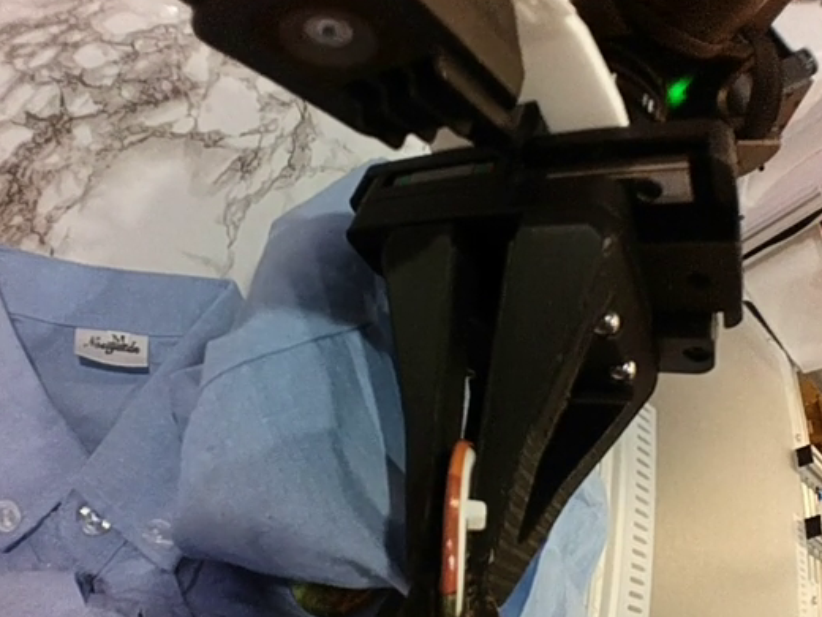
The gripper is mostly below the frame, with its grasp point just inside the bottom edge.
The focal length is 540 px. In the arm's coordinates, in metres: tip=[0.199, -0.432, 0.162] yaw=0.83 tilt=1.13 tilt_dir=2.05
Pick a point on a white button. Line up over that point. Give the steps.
White button: at (3, 516)
Spot straight below the gripper: (449, 603)
Gap right in the image ≈ -0.099 m
Gap up in the image ≈ 0.011 m
Image right, in the arm's axes = (cos(yaw), sin(yaw)) = (cos(0.83), sin(0.83)) = (0.675, 0.738)
Image up, in the arm's axes = (-sin(yaw), cos(yaw)) = (-0.738, 0.675)
Move = gap right × image right + gap up × image up = -0.099 × (0.675, 0.738) + 0.011 × (-0.738, 0.675) = (-0.075, -0.066) m
Target = tip + move = (0.199, -0.432) + (-0.075, -0.066) = (0.124, -0.498) m
Length of the move = √((-0.075)² + (-0.066)²) = 0.100 m
Lined up to begin with (within 0.02 m)? 0.100 ≥ 0.02, so no
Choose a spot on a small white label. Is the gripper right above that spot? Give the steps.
Small white label: at (109, 347)
Spot straight below the gripper: (449, 603)
Gap right in the image ≈ -0.079 m
Gap up in the image ≈ 0.095 m
Image right, in the arm's axes = (cos(yaw), sin(yaw)) = (cos(0.83), sin(0.83)) = (0.675, 0.738)
Image up, in the arm's axes = (-sin(yaw), cos(yaw)) = (-0.738, 0.675)
Move = gap right × image right + gap up × image up = -0.079 × (0.675, 0.738) + 0.095 × (-0.738, 0.675) = (-0.123, 0.006) m
Target = tip + move = (0.199, -0.432) + (-0.123, 0.006) = (0.076, -0.426) m
Length of the move = √((-0.123)² + 0.006²) = 0.123 m
Lined up (within 0.02 m)? 0.123 ≥ 0.02, so no
